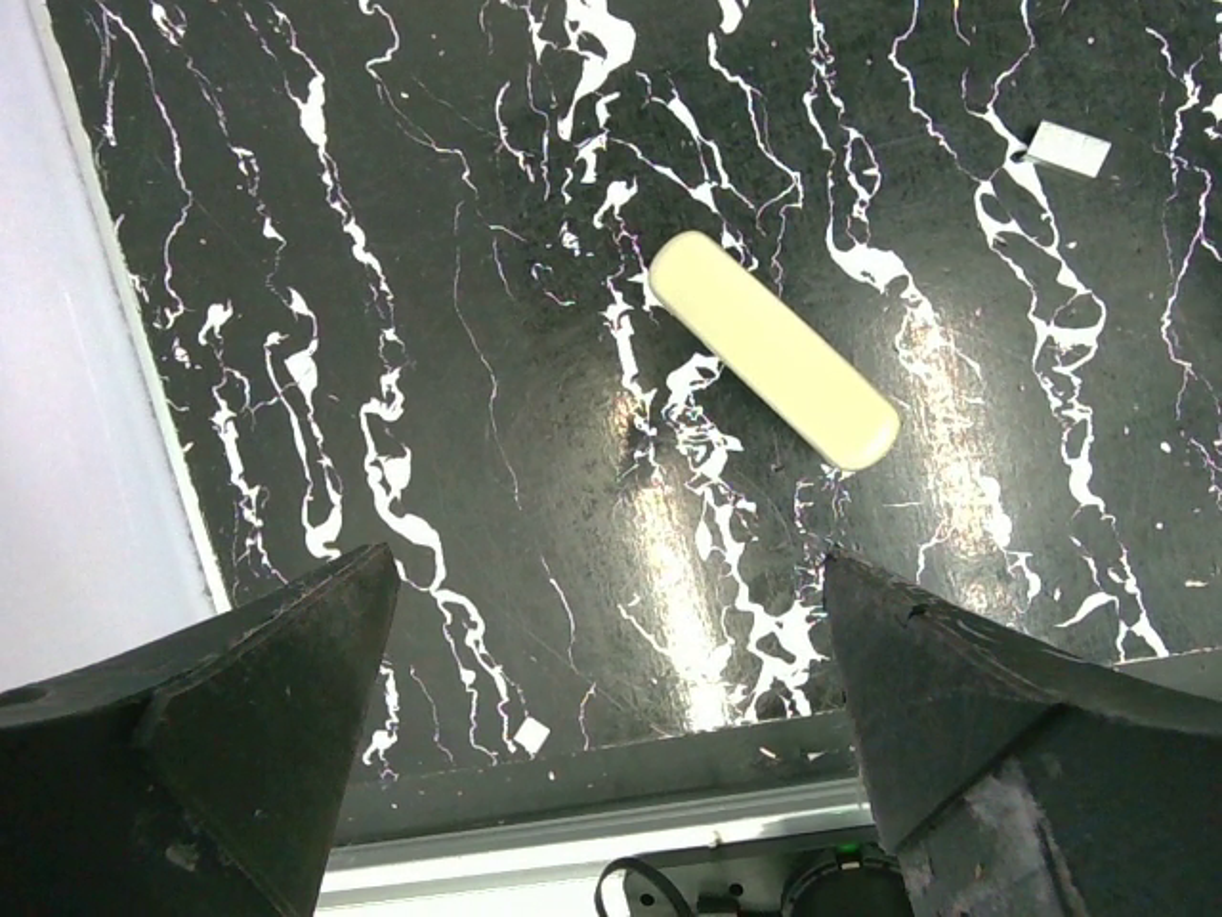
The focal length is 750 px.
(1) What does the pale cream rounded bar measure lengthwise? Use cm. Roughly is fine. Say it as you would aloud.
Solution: ten centimetres
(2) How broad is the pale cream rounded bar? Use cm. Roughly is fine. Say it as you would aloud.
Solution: three centimetres
